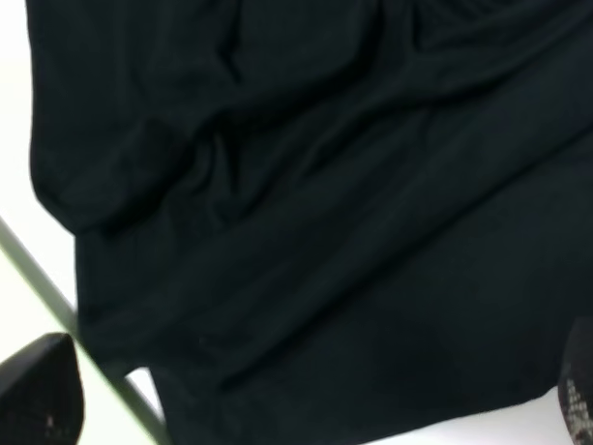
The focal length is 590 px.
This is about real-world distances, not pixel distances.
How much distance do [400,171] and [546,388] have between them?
0.440 ft

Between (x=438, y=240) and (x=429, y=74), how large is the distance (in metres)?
0.094

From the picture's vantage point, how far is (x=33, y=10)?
0.379m

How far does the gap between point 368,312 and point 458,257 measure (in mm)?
56

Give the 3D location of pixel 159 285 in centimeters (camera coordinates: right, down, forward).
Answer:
(-7.6, 3.5, 32.5)

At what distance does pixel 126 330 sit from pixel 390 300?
0.144 meters

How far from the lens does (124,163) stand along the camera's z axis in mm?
337

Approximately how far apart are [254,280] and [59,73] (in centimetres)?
18.2

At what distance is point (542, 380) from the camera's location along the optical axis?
1.003 feet

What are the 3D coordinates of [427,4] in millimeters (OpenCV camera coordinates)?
(75, -125, 340)

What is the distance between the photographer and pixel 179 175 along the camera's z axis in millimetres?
338

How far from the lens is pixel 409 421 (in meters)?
0.303

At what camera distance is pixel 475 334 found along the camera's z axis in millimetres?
307

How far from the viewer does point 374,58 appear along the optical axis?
0.339 metres

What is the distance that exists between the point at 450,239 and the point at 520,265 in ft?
0.128

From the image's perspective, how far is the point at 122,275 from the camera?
32.8cm

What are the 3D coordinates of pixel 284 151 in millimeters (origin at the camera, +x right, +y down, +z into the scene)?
(-7, -41, 334)

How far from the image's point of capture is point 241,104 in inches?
13.56
